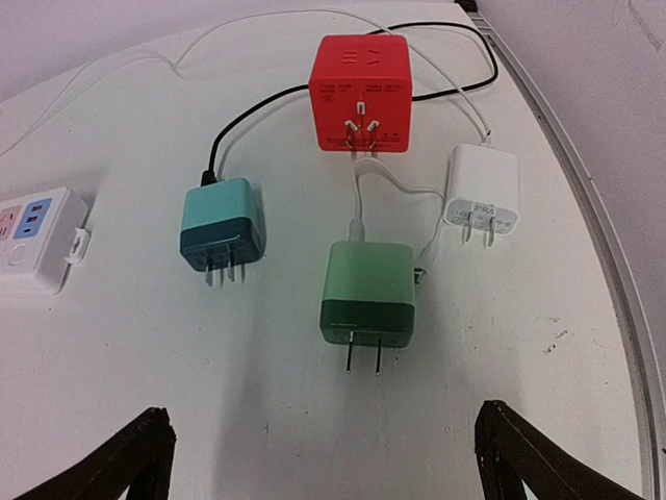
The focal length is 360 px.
Q1. Is the teal charger @ <221, 224> still farther away than 20 cm along the line the tool tip is pointing? Write 1 for yes and 0 for no.
A1. 0

Q2. Side of the teal charger @ <221, 224> with respect to the end effector: left or right?
A2. left

Q3. In the gripper frame, where vertically is the teal charger @ <221, 224> compared with the gripper's line of pointing? (Unit: cm)
A3. 2 up

